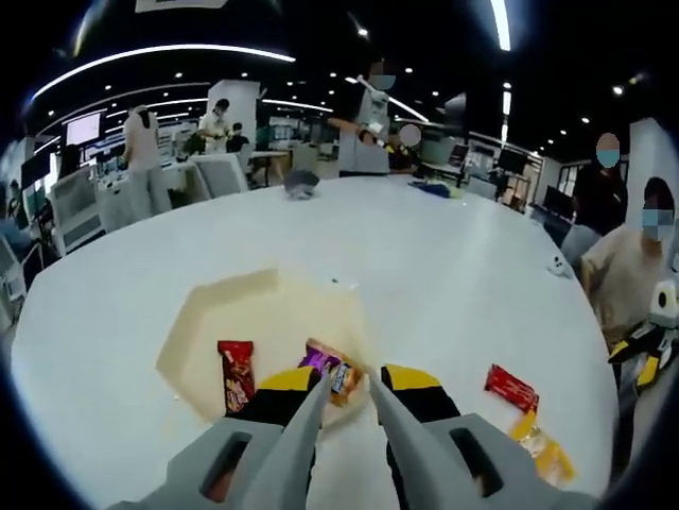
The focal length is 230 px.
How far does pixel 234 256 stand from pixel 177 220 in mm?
307

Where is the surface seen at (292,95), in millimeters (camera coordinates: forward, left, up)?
(4266, 1281, 4060)

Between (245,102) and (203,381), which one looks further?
(245,102)

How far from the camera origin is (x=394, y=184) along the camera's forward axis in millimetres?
1144

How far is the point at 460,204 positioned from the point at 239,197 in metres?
0.978

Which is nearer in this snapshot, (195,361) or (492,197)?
(195,361)

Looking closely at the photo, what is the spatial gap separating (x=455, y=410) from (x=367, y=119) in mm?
1386

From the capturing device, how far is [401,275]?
365 millimetres

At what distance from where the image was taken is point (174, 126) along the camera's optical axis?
10.910 feet

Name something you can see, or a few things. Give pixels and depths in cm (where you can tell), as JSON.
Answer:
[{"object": "cream hexagonal tray", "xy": [212, 313], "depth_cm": 22.0}, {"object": "seated person", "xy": [626, 266]}, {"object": "red bar", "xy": [511, 387], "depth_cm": 16.5}, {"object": "snack bar", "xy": [331, 369]}, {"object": "red-wrapped bar", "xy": [237, 374], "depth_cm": 15.8}]

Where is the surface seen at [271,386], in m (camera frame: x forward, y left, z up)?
(0.081, 0.031, -0.052)

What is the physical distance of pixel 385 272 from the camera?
367mm

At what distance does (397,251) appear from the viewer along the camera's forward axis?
44.2 centimetres

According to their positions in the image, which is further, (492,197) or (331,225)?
(492,197)

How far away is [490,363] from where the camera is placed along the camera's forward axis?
211 millimetres

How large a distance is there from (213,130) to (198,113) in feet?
8.526

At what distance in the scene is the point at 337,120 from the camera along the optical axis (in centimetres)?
109.6

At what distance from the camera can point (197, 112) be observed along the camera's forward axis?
12.292ft
